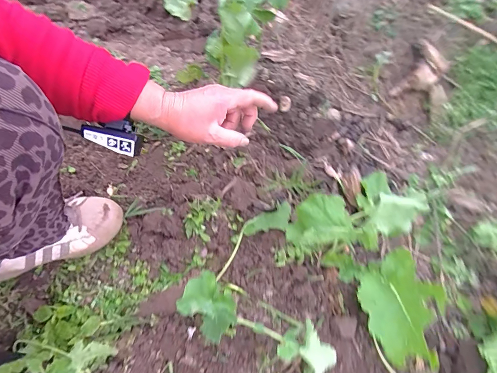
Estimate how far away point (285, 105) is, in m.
0.702
